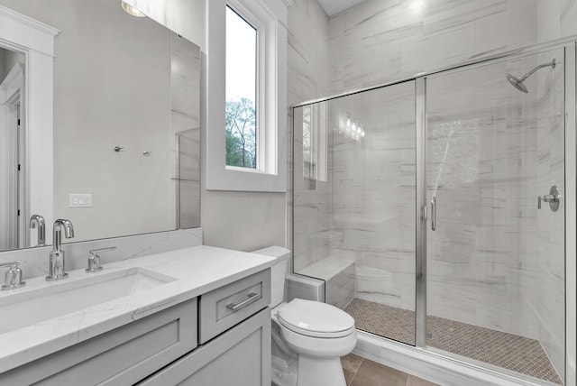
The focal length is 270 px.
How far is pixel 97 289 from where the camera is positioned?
88cm

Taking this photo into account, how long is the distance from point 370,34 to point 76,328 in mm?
3041

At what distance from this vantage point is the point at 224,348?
875mm

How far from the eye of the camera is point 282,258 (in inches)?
69.7

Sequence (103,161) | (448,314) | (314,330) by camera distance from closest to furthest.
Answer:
1. (103,161)
2. (314,330)
3. (448,314)

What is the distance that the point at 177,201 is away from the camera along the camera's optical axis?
133cm

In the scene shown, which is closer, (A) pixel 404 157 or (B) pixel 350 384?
(B) pixel 350 384

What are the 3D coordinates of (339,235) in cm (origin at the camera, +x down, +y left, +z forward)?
(39, -46, 243)

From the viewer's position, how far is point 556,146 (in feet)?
5.14

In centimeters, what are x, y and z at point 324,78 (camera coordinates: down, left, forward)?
(-119, -37, 282)

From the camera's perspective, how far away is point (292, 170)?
7.45 feet

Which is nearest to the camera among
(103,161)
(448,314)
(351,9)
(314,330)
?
(103,161)

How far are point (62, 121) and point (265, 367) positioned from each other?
119 cm

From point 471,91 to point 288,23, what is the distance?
1.52m

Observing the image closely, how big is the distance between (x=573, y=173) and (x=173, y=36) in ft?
7.04

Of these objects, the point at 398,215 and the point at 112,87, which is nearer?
the point at 112,87

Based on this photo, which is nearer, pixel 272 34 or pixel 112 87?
pixel 112 87

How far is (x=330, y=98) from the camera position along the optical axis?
2.25 meters

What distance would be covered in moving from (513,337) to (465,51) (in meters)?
2.19

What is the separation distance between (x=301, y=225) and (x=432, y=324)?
1164 millimetres

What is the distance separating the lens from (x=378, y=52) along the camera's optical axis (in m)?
2.61

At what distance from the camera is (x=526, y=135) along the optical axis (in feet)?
6.00

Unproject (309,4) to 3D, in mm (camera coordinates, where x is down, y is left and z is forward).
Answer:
(-1774, -199, 2531)
